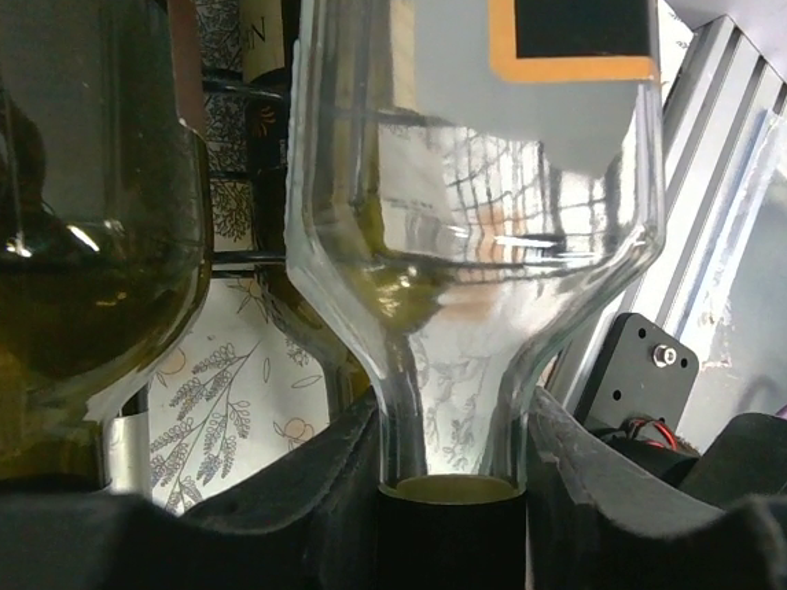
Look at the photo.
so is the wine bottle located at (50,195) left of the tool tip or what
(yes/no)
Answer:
Yes
